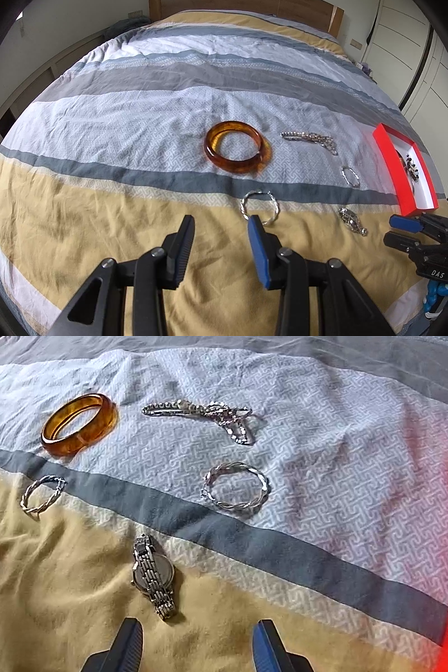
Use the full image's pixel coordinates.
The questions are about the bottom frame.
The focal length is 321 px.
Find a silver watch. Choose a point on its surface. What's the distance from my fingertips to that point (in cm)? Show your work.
Where the fingertips would meet: pixel (200, 633), depth ≈ 12.9 cm
Silver watch: pixel (153, 578), depth ≈ 16.9 cm
Ahead = object depth - fingertip depth = 16.9 - 12.9 = 4.0 cm
Right of the fingertips ≈ -2.4 cm
Down from the fingertips ≈ -1.9 cm
Total distance = √(ahead² + right² + down²) = √(4.0² + (-2.4)² + (-1.9)²) = 5.0 cm
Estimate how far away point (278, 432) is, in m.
0.21
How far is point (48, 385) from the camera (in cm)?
34.6
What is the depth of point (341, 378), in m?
0.23
